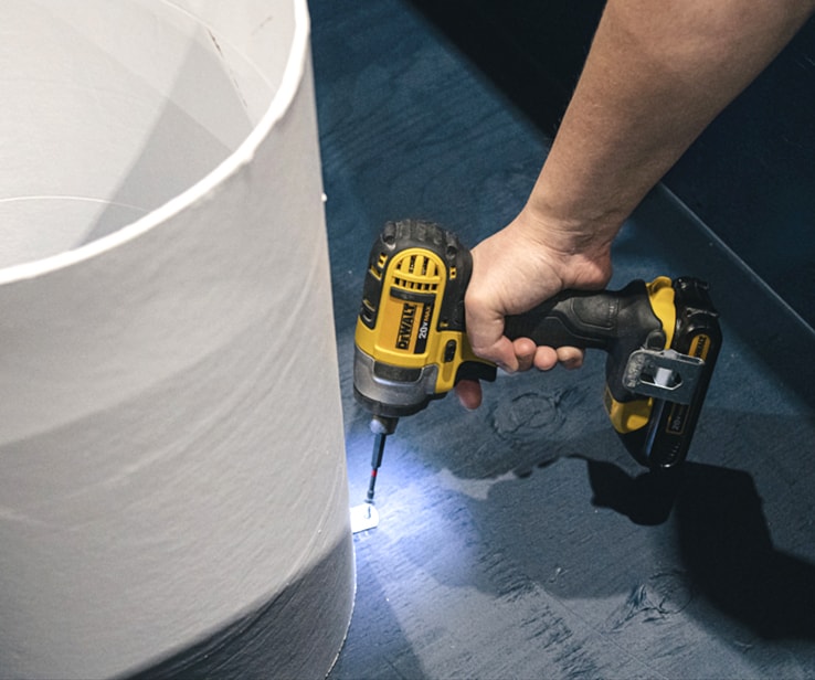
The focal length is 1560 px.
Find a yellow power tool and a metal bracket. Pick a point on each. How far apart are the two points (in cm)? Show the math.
Yellow power tool: at (609, 322), depth ≈ 96.1 cm
Metal bracket: at (663, 374), depth ≈ 96.7 cm
Gap in the image plane ≈ 4.7 cm
Depth gap = 96.7 − 96.1 = 0.6 cm
Straight-line distance = √(gap in the image plane² + depth gap²) = √(4.7² + 0.6²) = 4.7 cm
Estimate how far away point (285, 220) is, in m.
0.682
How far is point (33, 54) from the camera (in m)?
0.863
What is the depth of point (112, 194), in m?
0.943
